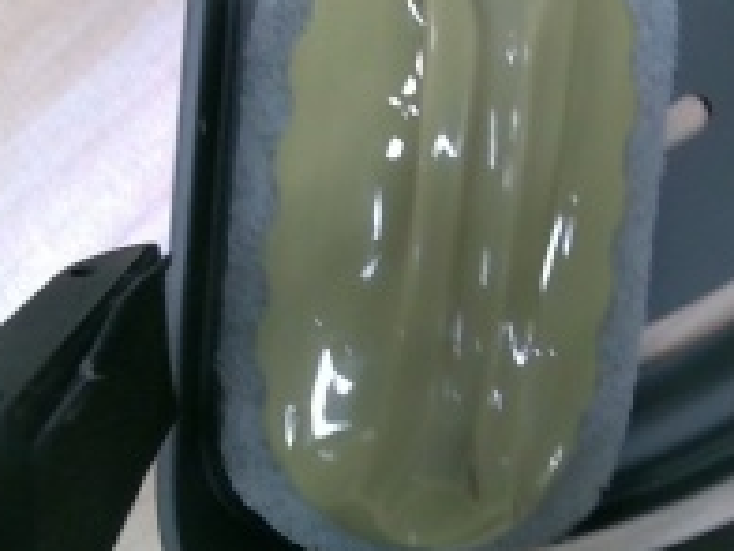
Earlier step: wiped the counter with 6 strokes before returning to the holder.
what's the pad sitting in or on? a dark tray or holder
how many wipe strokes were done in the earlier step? 6 strokes were done in the earlier step.
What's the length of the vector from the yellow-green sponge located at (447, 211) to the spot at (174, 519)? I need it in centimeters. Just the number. 6.9
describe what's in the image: A close-up of a long, rounded grey pad with a shiny, ridged yellow-green layer on it, in a dark holder with a black gripper part at the left.
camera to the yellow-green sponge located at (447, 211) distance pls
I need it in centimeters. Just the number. 13.0
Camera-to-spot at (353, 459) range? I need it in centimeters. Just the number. 13.9
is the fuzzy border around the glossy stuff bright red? No, the fuzzy border is grey.
